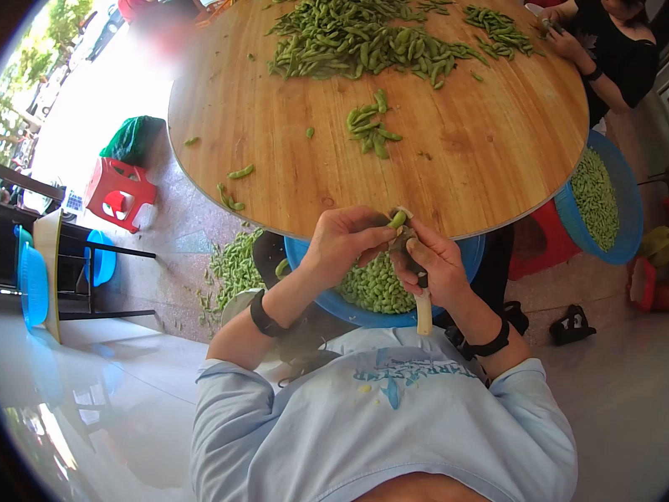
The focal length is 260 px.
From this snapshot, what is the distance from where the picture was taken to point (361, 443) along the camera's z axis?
18.1 cm

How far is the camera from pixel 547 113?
331mm

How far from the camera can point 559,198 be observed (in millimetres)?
486

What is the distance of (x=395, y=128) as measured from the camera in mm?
381

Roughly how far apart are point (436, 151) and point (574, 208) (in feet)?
1.432

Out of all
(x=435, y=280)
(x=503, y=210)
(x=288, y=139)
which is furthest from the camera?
(x=288, y=139)

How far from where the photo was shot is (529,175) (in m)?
0.332

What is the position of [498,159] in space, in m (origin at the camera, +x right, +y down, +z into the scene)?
(0.271, -0.152, 0.345)

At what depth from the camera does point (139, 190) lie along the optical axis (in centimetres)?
131.0

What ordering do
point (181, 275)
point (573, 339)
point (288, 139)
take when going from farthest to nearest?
point (181, 275), point (573, 339), point (288, 139)

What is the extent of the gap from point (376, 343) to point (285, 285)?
199 mm

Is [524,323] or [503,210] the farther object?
[524,323]

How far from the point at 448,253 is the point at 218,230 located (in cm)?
125.3

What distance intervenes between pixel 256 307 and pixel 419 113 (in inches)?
15.66

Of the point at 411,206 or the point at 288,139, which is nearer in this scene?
the point at 411,206

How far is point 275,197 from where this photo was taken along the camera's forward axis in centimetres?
40.2

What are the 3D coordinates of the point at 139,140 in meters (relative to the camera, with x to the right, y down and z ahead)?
(-1.347, -0.713, 1.239)

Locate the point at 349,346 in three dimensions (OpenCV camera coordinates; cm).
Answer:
(2.3, 16.8, 43.2)

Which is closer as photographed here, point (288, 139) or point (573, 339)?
point (288, 139)

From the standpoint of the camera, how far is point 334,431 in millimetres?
196

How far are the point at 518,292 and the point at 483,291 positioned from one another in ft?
1.202

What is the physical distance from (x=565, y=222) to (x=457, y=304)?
0.548 m

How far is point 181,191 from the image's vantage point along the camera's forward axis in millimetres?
1348
